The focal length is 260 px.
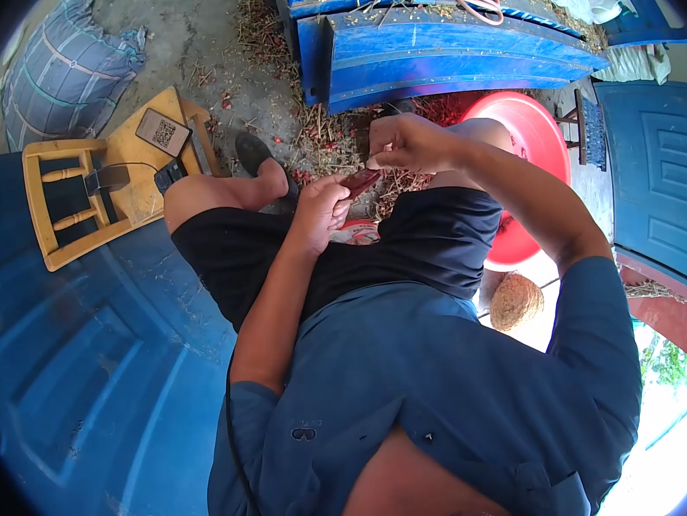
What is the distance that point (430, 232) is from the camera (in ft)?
1.375

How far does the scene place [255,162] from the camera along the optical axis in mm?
758

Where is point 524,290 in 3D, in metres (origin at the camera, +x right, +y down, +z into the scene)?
(0.770, 0.142, 0.926)

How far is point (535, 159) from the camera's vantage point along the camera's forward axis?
0.882 m

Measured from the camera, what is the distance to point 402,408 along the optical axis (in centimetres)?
20.5

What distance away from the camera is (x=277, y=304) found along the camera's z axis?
358 millimetres

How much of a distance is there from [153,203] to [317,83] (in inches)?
18.34

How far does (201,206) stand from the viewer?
346mm

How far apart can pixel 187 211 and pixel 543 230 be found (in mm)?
491

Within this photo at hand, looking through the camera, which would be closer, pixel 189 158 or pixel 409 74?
pixel 409 74

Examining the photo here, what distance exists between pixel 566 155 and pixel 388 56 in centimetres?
92.2

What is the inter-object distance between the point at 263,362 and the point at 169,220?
0.843ft

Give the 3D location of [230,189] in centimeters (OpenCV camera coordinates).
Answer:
(-20.0, -12.1, 42.5)

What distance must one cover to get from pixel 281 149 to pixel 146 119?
45.7cm

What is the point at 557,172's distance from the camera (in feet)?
2.672

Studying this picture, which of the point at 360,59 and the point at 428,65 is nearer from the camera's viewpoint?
the point at 360,59

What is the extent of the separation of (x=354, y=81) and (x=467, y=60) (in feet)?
0.799

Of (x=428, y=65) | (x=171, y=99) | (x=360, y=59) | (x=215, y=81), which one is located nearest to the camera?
(x=360, y=59)

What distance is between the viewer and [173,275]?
2.230 ft

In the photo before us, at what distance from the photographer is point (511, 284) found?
101.0 cm

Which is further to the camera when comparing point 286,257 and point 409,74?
point 409,74

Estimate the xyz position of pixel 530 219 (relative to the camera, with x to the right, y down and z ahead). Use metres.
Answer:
(0.234, -0.048, 0.266)

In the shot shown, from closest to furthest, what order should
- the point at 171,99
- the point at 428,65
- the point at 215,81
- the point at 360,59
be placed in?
the point at 360,59 < the point at 428,65 < the point at 171,99 < the point at 215,81
